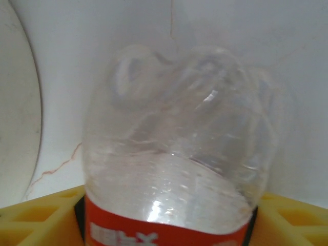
- From where this photo was taken, how far away is point (306, 18), in cm? No need to be exact. Digits only.
= 8
- Taking depth into account, what's the distance between point (306, 18) and point (254, 100), in cm? No need to be exact. Digits only.
= 4
- Guess how far point (189, 95) is from the lens. Report lengths in cm. No need to be exact. Digits only.
= 9
- the depth at point (78, 137), in cm? No need to be exact. Digits only.
= 12
- Estimate the real-world distance between point (78, 137) and point (189, 95). Report lengths in cm. No need to be exact. Digits only.
= 7
- Depth check: which is nearer the camera, point (242, 134) or point (41, 185)?
= point (242, 134)
- If I'm looking through this camera, how far away is point (15, 69), in cm? No need to be exact. Digits only.
= 11
- What's the range from the camera to point (254, 100), in cm? No need to be exact. Digits only.
= 9
